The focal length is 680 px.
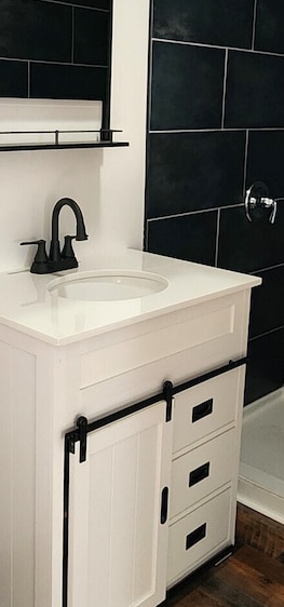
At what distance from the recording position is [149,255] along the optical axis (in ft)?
7.16

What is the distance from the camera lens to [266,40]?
8.65 ft

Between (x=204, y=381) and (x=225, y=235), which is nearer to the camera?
(x=204, y=381)

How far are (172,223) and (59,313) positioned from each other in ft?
3.13

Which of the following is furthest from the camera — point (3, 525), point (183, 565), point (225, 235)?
point (225, 235)

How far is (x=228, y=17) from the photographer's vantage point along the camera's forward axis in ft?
7.89

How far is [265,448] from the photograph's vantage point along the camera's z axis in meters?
2.86

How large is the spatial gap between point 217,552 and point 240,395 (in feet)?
1.59

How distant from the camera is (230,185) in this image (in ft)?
8.66

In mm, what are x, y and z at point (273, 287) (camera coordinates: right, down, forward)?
(563, -81, 3054)

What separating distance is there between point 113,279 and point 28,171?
40 cm

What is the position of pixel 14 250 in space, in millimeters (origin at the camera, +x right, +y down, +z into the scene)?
(-360, -154, 1883)

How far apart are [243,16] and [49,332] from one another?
1656 mm

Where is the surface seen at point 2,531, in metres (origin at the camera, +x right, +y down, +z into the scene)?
(-0.34, 0.55, 1.68)

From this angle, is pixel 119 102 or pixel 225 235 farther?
pixel 225 235

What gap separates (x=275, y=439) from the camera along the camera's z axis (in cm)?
294

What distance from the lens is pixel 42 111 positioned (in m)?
1.85

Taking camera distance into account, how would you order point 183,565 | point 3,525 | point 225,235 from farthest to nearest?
point 225,235 → point 183,565 → point 3,525

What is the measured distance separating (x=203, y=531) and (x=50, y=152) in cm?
116

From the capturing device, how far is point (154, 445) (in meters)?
1.74

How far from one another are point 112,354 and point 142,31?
111cm

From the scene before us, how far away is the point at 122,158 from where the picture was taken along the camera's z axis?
7.02ft
